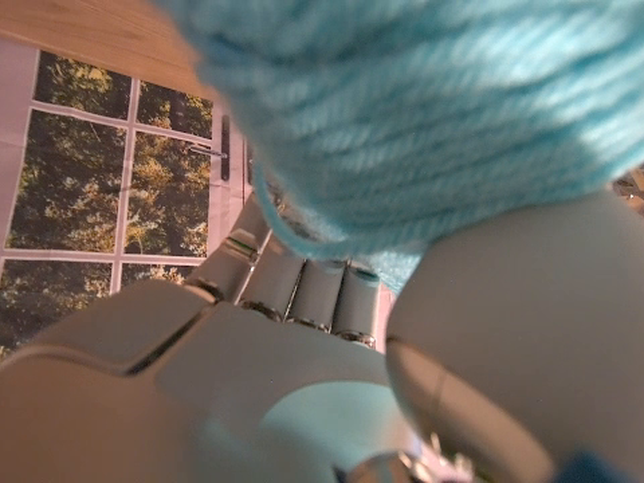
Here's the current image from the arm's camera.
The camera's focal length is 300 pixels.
- Check which of pixel (578,71) and pixel (58,46) is farther from the camera.
[A] pixel (578,71)
[B] pixel (58,46)
- B
- How far is pixel (3,204) from me, looking through this camera?
[A] 10.9 centimetres
[B] 41.8 centimetres
[C] 5.6 centimetres
[D] 21.4 centimetres
- B
- What is the depth value of pixel (145,57)?
[A] 48.1 centimetres
[B] 25.2 centimetres
- A
- How long would a straight line from pixel (146,20) to pixel (578,71) be?
[A] 53.0 centimetres
[B] 33.3 centimetres
- A
- What's the 3D distance pixel (47,20) to pixel (58,46)?
[A] 1.3 centimetres
[B] 0.7 centimetres
[C] 2.3 centimetres
[D] 4.2 centimetres
- D
- For this image, determine the depth of pixel (47,20).
[A] 30.4 centimetres
[B] 42.8 centimetres
[C] 21.5 centimetres
[D] 15.3 centimetres
- B
- Can you tell me which is farther away, pixel (146,20) or pixel (489,247)?
[A] pixel (489,247)
[B] pixel (146,20)
- B
